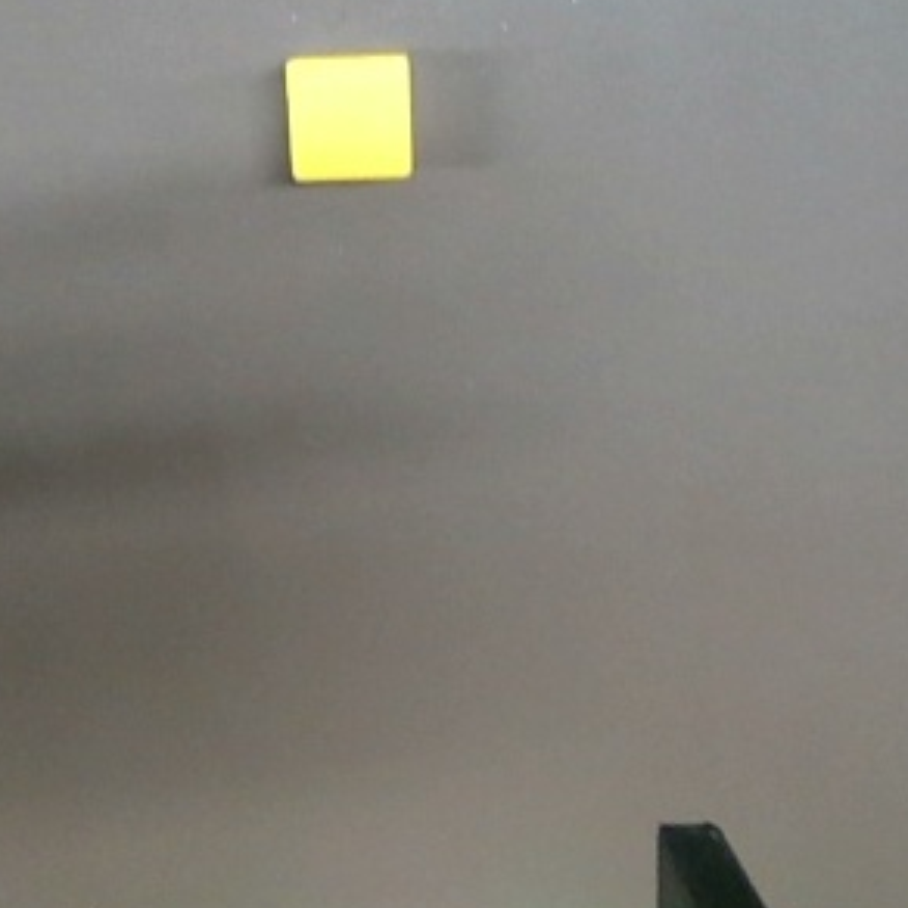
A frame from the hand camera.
How about the block, does it exceed 3.1 centimeters across?
1: Yes
2: No
1
